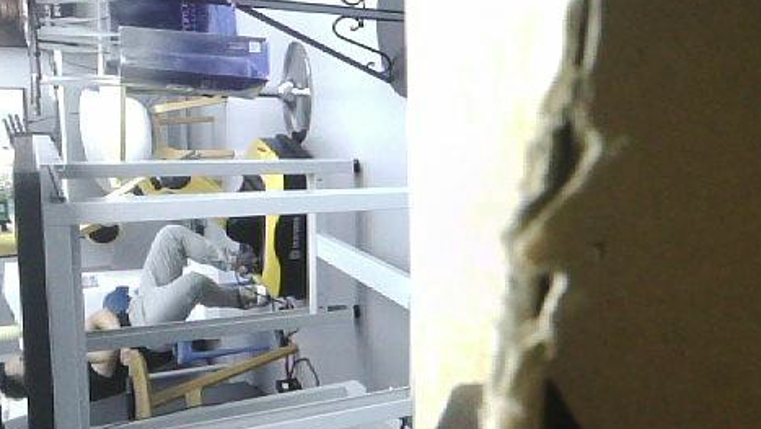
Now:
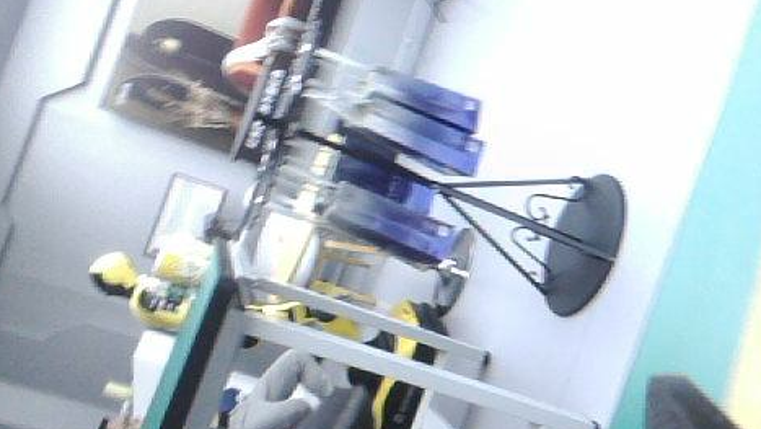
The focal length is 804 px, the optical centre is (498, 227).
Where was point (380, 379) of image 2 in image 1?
[262, 221]
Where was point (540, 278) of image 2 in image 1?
[379, 66]
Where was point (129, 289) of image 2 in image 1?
out of view
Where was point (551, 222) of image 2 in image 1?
[370, 2]
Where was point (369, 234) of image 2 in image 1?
[172, 76]
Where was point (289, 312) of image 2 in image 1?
[135, 190]
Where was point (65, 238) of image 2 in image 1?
out of view
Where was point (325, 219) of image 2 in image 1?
[120, 76]
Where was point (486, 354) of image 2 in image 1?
[355, 162]
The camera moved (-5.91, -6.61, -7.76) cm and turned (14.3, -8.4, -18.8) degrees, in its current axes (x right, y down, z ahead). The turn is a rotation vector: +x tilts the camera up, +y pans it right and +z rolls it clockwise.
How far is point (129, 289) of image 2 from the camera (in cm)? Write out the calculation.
In image 1: out of view, so can't triangulate
Depth ~ 296.9 cm
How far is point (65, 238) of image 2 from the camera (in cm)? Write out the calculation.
In image 1: out of view, so can't triangulate
Depth ~ 442.4 cm
